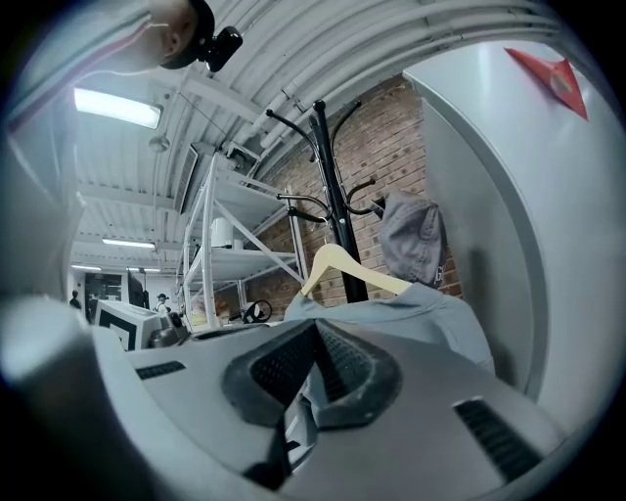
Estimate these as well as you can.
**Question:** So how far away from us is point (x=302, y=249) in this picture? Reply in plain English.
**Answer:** It's roughly 1016 mm from the lens.

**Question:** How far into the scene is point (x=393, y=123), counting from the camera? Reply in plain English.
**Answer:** 722 mm from the camera.

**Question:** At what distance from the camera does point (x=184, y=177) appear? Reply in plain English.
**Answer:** The depth is 1307 mm.

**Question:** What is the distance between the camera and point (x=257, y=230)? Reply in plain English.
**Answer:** 1404 mm, roughly.

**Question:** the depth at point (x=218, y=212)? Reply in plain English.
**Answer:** That's 999 mm.

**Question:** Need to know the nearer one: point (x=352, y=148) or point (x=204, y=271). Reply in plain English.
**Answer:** It looks like point (x=204, y=271) is nearer.

